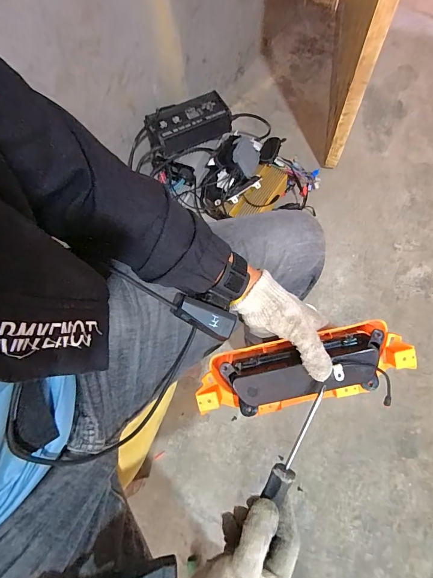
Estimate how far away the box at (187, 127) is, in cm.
98.4
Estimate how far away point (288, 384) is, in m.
0.399
